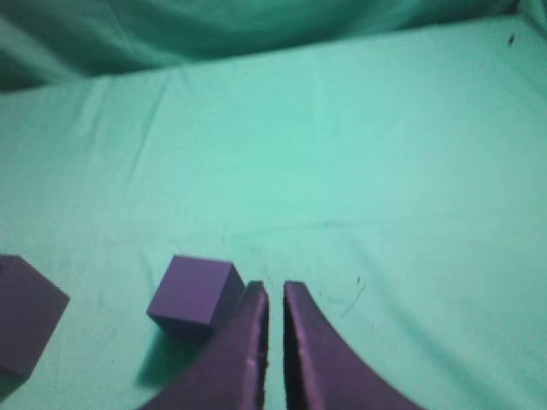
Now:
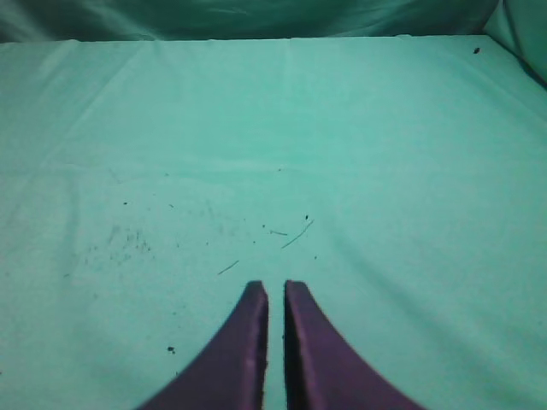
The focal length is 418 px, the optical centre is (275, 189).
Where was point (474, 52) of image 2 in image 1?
[509, 42]
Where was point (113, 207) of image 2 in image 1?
hidden
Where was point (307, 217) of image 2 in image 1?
[359, 279]
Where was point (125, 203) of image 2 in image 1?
hidden
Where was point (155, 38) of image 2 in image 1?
[180, 60]
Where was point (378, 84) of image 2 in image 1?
[410, 101]
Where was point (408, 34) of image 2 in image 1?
[435, 23]
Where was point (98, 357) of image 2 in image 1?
out of view
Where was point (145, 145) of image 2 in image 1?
[198, 204]
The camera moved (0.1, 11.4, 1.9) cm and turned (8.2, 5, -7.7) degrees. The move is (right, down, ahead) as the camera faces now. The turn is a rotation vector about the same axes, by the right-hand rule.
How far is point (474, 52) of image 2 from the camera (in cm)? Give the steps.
In image 1: (509, 42)
Lens distortion: small
Corrected for the turn = (509, 42) rotated by (-8.2, -5, 7.7) degrees = (469, 139)
Shift in y = 139 - 52 = 87 px
Pixels from centre = 139 - 189 = -50 px
Depth = (focal length * move down - pixels from centre * move ahead) / shift = (418 * 11.4 - (-50) * 1.9) / 87 = (4765.2 - (-95)) / 87 = 4860.2 / 87 = 55.9 cm
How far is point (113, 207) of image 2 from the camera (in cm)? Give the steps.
In image 1: hidden, so can't triangulate
Depth by eye: about 35.7 cm
